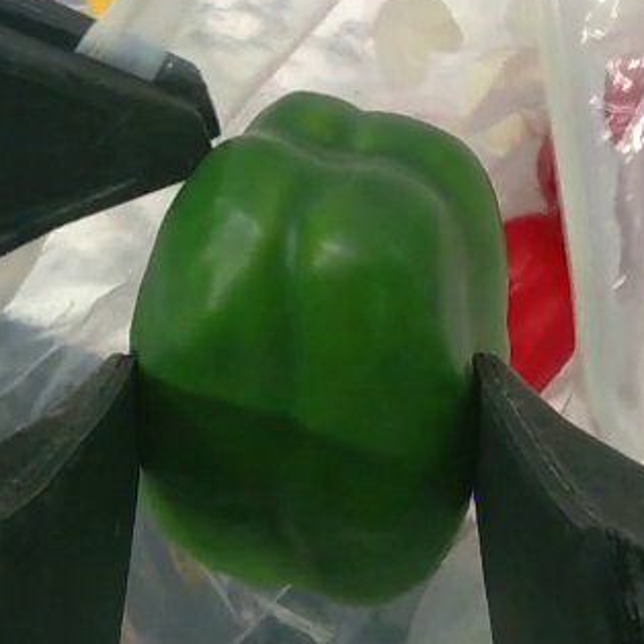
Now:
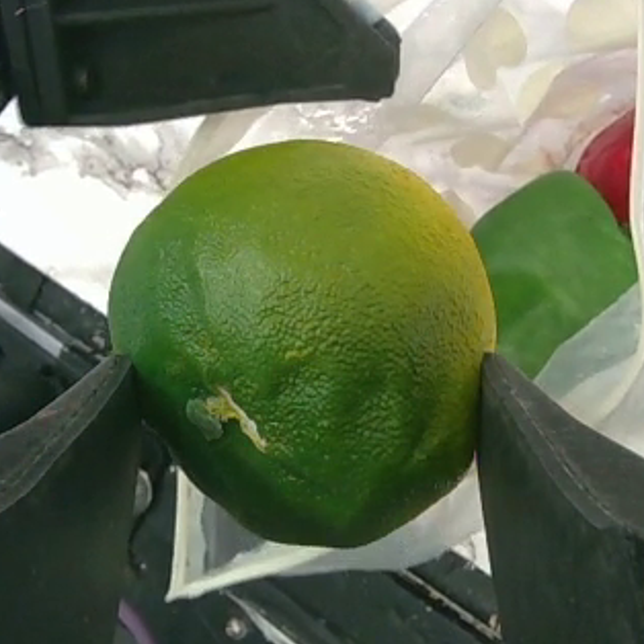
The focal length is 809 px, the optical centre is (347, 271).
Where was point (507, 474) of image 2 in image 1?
on the gripper
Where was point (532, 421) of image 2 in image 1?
on the gripper
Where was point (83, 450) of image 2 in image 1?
on the gripper
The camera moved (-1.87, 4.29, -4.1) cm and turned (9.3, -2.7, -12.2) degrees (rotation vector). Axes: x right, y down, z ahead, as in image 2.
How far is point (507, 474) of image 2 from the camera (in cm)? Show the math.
Match in image 1: it moves with the camera, so can't triangulate
Depth by eye ≈ 12.2 cm
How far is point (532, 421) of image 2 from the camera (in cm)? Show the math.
Match in image 1: it moves with the camera, so can't triangulate
Depth by eye ≈ 11.0 cm
